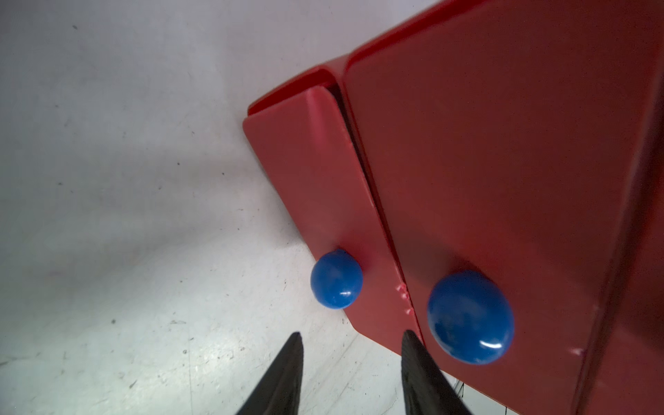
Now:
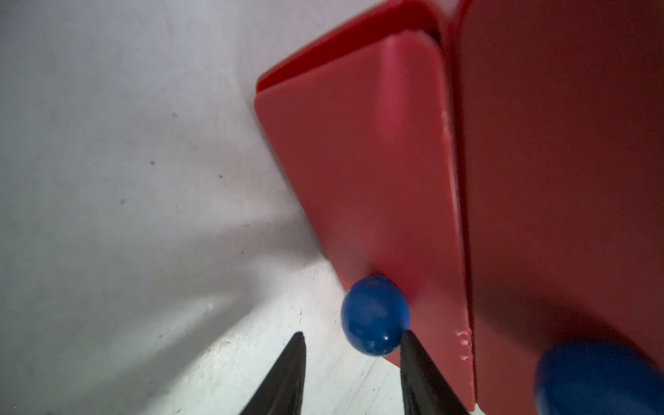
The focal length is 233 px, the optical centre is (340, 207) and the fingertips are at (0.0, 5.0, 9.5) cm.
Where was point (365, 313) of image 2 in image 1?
[328, 277]
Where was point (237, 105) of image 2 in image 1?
[234, 124]
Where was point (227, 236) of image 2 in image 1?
[227, 216]
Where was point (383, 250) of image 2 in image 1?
[343, 233]
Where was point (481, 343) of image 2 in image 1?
[414, 294]
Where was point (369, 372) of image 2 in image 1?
[350, 345]
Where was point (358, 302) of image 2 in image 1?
[323, 268]
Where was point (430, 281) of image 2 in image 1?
[376, 253]
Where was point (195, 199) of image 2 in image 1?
[205, 188]
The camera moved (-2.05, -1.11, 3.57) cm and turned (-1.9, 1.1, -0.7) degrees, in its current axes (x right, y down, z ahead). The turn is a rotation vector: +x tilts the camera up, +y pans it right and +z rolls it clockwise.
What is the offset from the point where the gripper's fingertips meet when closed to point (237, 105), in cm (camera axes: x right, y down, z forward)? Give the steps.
Same point in image 1: (234, 124)
Lens distortion: small
Without the rotation = (234, 124) rotated by (1.9, -1.1, 0.7) degrees = (228, 113)
Parallax in x = 228 - 237 = -9 px, too small to triangulate
Estimated depth ≈ 8.7 cm
Right of the camera ≈ -3.9 cm
Down from the camera ≈ -3.6 cm
From the fingertips = (right, down, depth) - fingertips = (-3.9, -3.6, 8.7) - (0.0, 5.0, 9.5) = (-3.9, -8.6, -0.8) cm
Between the fingers? no
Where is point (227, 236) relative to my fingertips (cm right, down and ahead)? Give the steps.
Same point in image 1: (227, 216)
Lens distortion: small
Without the rotation = (227, 216) rotated by (1.9, -1.1, 0.7) degrees = (221, 207)
Parallax in y = 207 - 236 = -29 px
Pixels from centre = 207 - 207 = 0 px
Depth = (focal length · move down - pixels from centre · move ahead) / parallax = (233 · (-1.11) - 0 · 3.57) / (-29) = (-258.63 - 0) / (-29) = -258.63 / (-29) = 8.9 cm
Right of the camera = (x - centre x) · depth / focal length = (227 - 340) · 8.9 / 233 = -4.3 cm
Down from the camera = (y - centre y) · depth / focal length = (236 - 207) · 8.9 / 233 = 1.1 cm
From the fingertips = (right, down, depth) - fingertips = (-4.3, 1.1, 8.9) - (0.0, 5.0, 9.5) = (-4.3, -3.9, -0.6) cm
Between the fingers? no
